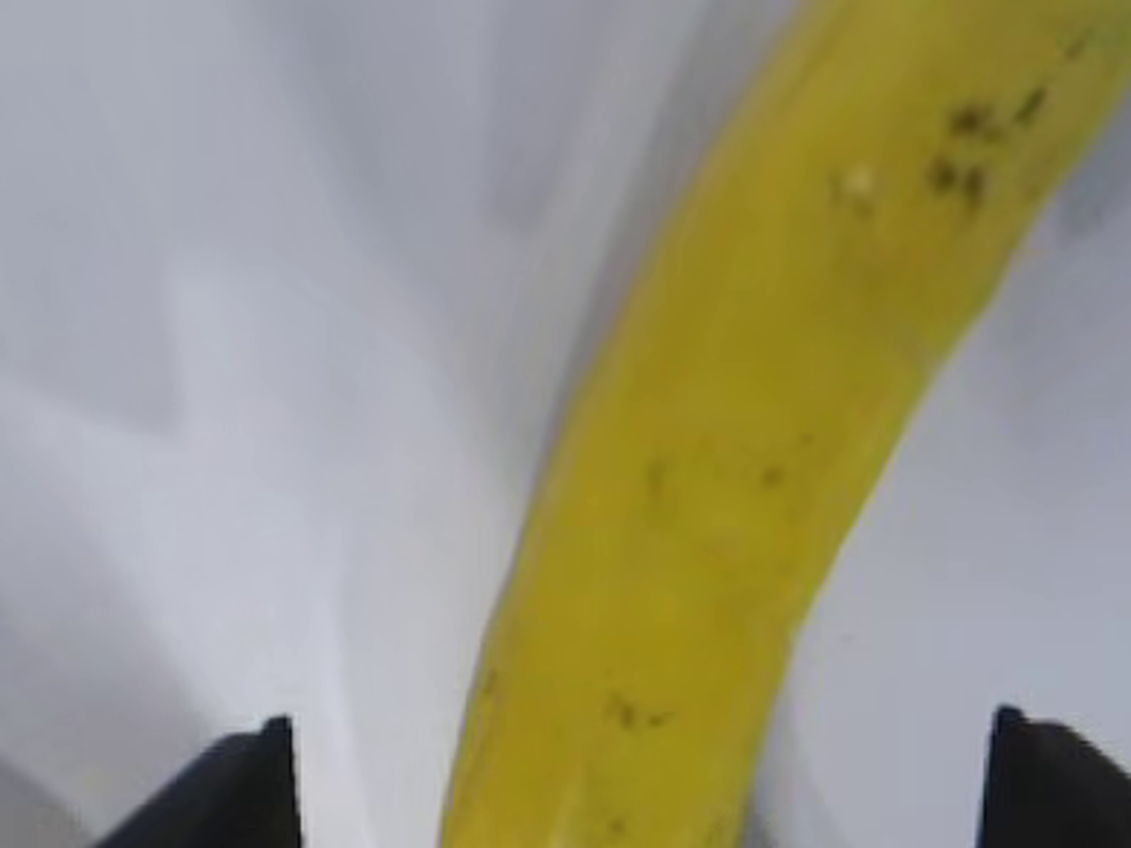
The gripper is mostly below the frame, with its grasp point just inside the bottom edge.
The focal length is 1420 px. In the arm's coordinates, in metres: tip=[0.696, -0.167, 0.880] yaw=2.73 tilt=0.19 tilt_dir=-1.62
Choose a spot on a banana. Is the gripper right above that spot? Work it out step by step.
Banana: pixel (982, 15)
Going straight down, the gripper lands at: (639, 746)
Gap right in the image ≈ 0.030 m
Gap up in the image ≈ 0.067 m
Image right, in the arm's axes = (cos(yaw), sin(yaw)) = (cos(2.73), sin(2.73)) = (-0.916, 0.400)
Image up, in the arm's axes = (-sin(yaw), cos(yaw)) = (-0.400, -0.916)
Move = gap right × image right + gap up × image up = 0.030 × (-0.916, 0.400) + 0.067 × (-0.400, -0.916) = (-0.054, -0.049) m
Target = tip + move = (0.696, -0.167) + (-0.054, -0.049) = (0.642, -0.216) m
Distance to move = √((-0.054)² + (-0.049)²) = 0.073 m
Lined up (within 0.02 m)? 0.073 ≥ 0.02, so no
